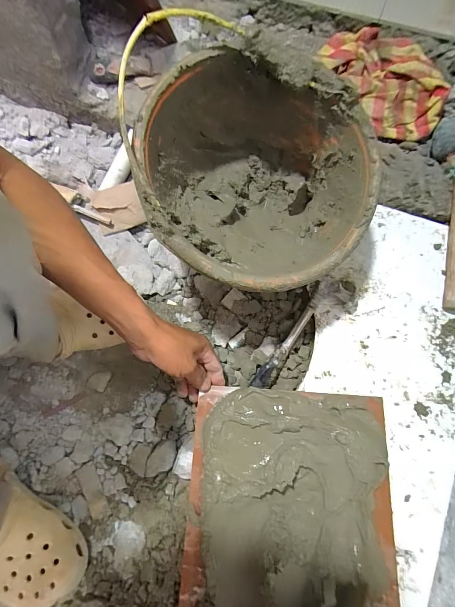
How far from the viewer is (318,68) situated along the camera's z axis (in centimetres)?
34.6

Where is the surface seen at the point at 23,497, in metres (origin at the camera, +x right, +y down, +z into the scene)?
(-0.285, 0.271, 0.423)

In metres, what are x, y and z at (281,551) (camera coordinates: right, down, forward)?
(0.058, 0.265, 0.324)

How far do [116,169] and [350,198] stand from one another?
42.3cm

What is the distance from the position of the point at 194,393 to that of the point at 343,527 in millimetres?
243

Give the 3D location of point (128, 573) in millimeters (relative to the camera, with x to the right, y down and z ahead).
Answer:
(-135, 366, 411)

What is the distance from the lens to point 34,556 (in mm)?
396

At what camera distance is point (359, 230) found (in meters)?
0.333

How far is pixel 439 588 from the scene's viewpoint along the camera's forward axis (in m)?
0.373

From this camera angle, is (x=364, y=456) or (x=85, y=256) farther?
(x=364, y=456)

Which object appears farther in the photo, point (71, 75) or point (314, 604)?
point (71, 75)

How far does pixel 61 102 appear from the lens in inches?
22.23

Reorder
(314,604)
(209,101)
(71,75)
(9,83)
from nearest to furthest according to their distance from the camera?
1. (314,604)
2. (209,101)
3. (71,75)
4. (9,83)

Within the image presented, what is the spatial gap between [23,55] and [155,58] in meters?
0.209

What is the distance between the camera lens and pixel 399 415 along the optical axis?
40.7 centimetres

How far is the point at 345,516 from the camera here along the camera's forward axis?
359mm

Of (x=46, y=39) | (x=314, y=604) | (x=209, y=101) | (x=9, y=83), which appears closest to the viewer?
(x=314, y=604)

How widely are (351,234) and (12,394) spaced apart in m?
0.570

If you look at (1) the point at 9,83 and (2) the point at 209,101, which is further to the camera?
(1) the point at 9,83

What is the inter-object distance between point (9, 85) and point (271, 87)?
52.6 cm

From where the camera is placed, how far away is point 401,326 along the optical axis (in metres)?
0.440

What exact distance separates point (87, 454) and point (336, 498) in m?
0.371

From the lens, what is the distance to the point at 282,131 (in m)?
0.444
